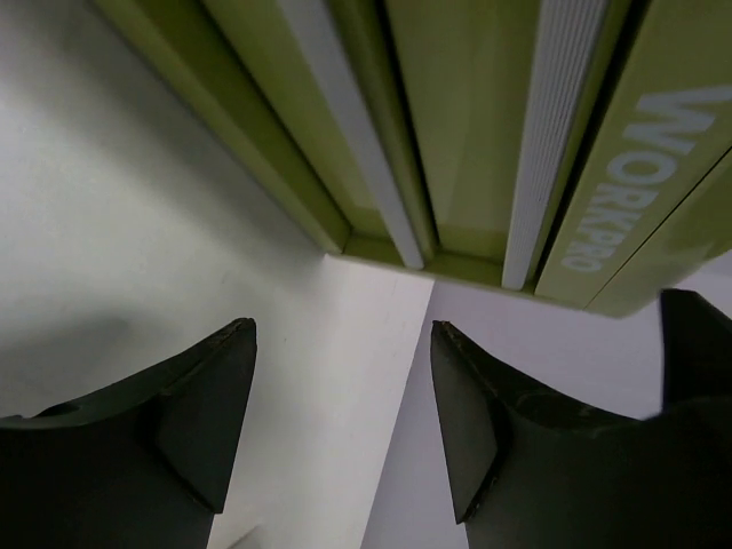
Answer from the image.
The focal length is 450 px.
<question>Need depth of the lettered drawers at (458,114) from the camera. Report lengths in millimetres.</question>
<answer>Approximately 156 mm.</answer>
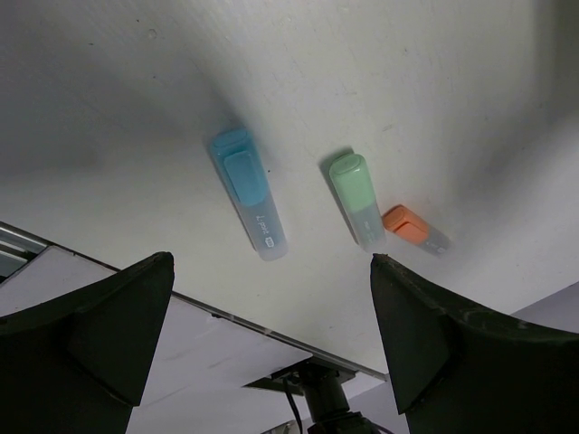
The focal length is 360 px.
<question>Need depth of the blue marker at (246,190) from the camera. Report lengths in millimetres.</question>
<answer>Approximately 203 mm.</answer>
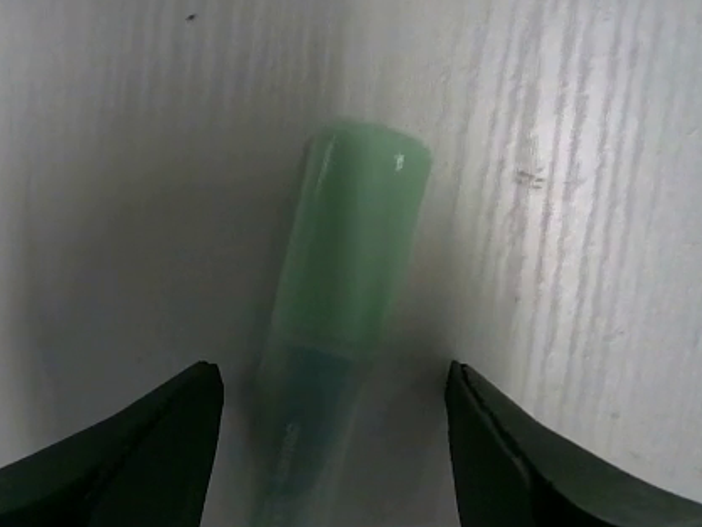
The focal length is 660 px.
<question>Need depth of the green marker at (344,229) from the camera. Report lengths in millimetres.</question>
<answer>Approximately 128 mm.</answer>
